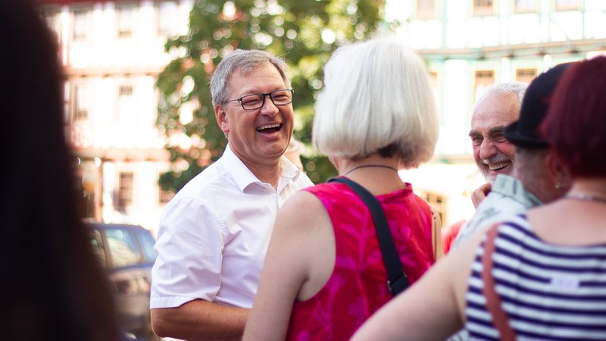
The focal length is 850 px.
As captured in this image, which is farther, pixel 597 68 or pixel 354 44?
pixel 354 44

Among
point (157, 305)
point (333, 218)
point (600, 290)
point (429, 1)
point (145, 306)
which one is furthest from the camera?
point (429, 1)

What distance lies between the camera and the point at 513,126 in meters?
2.02

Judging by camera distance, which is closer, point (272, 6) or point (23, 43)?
point (23, 43)

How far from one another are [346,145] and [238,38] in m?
17.9

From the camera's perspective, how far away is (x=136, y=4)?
35.8 m

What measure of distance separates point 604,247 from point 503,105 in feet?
7.25

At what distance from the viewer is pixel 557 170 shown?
1784 millimetres

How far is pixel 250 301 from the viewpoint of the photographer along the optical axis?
3.22 m

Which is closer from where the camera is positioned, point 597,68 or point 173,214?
point 597,68

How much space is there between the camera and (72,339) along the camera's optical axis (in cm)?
123

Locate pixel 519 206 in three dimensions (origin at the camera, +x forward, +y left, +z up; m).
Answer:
(1.98, -0.50, -0.08)

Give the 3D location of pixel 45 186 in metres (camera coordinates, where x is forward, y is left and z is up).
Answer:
(1.20, 0.36, -0.02)

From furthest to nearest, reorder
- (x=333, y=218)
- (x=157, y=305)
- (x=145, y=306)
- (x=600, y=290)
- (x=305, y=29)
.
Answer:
(x=305, y=29), (x=145, y=306), (x=157, y=305), (x=333, y=218), (x=600, y=290)

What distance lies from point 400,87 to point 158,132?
2055cm

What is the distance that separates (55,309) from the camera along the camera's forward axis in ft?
3.98

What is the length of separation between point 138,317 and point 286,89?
7.02 meters

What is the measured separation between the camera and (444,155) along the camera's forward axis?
25750mm

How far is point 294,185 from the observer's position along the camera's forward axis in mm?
3811

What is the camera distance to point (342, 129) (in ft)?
7.18

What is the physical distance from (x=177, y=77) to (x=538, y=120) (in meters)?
19.4

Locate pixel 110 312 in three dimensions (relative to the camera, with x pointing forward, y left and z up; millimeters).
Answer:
(1296, 293, -216)

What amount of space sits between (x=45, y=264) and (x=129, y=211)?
113 ft
